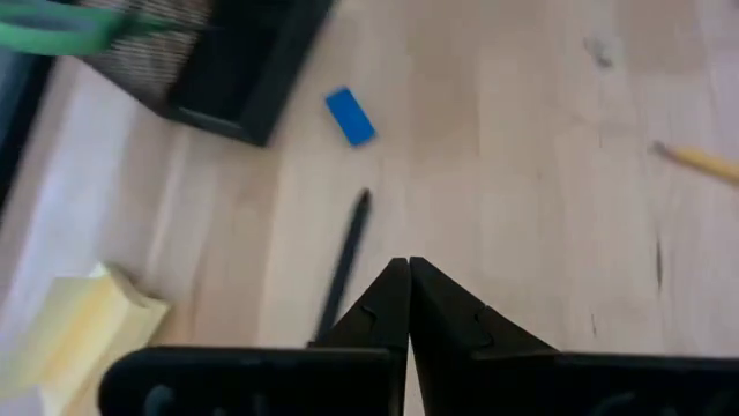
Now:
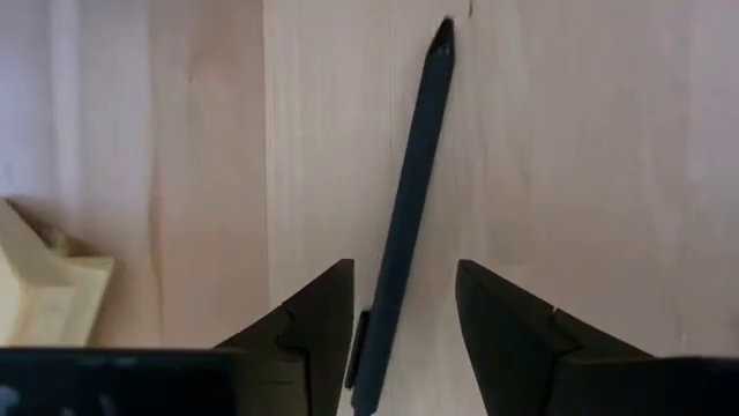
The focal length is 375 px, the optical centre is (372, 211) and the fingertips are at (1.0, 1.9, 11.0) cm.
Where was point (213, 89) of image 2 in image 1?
[246, 213]
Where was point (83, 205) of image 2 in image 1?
[158, 273]
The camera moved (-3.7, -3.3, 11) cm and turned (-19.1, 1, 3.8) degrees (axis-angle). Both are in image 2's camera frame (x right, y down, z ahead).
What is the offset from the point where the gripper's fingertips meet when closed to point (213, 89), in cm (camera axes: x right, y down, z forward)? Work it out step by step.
Same point in image 1: (246, 213)
Lens distortion: small, but the shift is too small to rely on once the turn is undone
Depth ≈ 14.2 cm
Right of the camera = (x - centre x) * depth / focal length = (213 - 372) * 14.2 / 375 = -6.0 cm
Down from the camera = (y - centre y) * depth / focal length = (89 - 211) * 14.2 / 375 = -4.6 cm
From the fingertips = (right, down, depth) - fingertips = (-6.0, -4.6, 14.2) - (1.0, 1.9, 11.0) = (-7.0, -6.5, 3.2) cm
Between the fingers? no
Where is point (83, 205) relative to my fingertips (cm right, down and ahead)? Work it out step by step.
Same point in image 1: (158, 273)
Lens distortion: small
With the camera's turn undone = (158, 273) rotated by (19.1, -1, -3.8) degrees = (151, 161)
Parallax in x = 151 - 83 = 68 px
Pixels from centre = 151 - 372 = -221 px
Depth = (focal length * move right - pixels from centre * move ahead) / parallax = (375 * (-3.7) - (-221) * 11) / 68 = (-1387.5 - (-2431)) / 68 = 1043.5 / 68 = 15.3 cm
Right of the camera ≈ -12.0 cm
Down from the camera ≈ -0.3 cm
From the fingertips = (right, down, depth) - fingertips = (-12.0, -0.3, 15.3) - (1.0, 1.9, 11.0) = (-13.0, -2.2, 4.3) cm
Between the fingers? no
